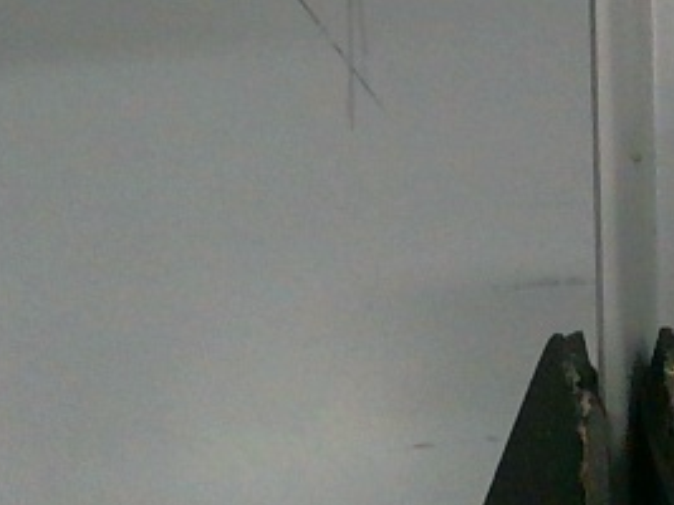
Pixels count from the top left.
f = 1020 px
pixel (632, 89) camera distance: 4 inches.
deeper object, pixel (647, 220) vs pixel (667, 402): Pixel (647, 220).
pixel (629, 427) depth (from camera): 4 inches.
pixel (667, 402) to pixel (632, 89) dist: 2 inches.
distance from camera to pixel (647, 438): 3 inches.
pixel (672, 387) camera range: 3 inches.
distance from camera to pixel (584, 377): 3 inches.
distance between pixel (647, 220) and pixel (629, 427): 1 inch.
